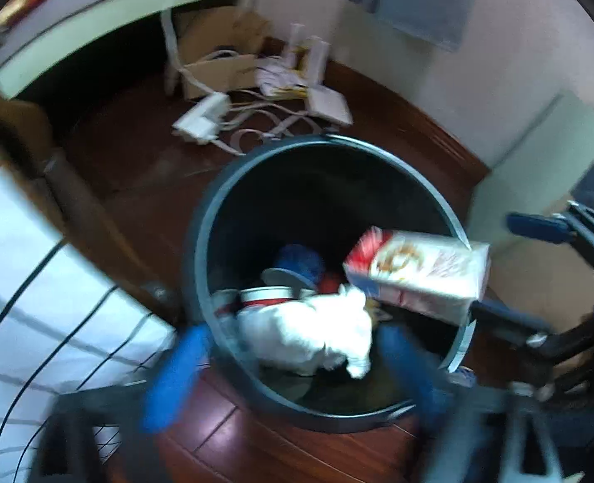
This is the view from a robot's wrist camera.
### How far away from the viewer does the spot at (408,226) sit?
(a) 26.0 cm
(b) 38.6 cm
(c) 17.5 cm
(a) 26.0 cm

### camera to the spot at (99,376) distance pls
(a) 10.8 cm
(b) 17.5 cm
(a) 10.8 cm

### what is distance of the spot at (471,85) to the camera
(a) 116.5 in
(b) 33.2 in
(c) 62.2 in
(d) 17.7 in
(d) 17.7 in

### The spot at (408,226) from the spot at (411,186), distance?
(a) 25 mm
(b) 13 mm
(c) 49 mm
(c) 49 mm

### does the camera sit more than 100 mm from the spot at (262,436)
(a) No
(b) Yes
(b) Yes

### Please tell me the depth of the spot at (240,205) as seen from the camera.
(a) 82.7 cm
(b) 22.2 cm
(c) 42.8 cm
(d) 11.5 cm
(b) 22.2 cm

